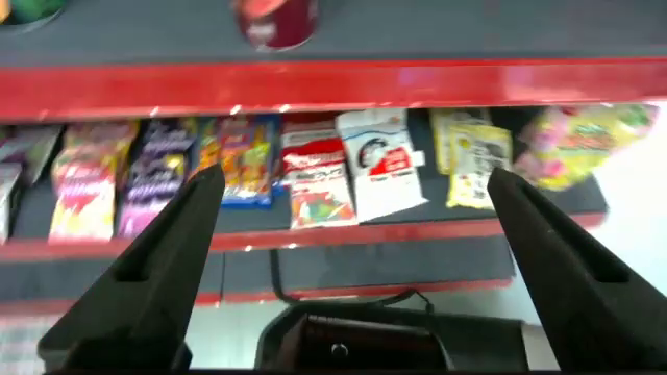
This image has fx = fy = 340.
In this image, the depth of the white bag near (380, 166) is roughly 65 centimeters.
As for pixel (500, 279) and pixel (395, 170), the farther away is pixel (500, 279).
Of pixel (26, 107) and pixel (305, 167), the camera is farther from pixel (305, 167).
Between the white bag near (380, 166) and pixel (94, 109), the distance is 48 centimeters.
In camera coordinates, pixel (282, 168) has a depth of 66 centimeters.
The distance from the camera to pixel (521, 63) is 27 centimeters.
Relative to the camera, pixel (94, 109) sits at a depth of 28 centimeters.
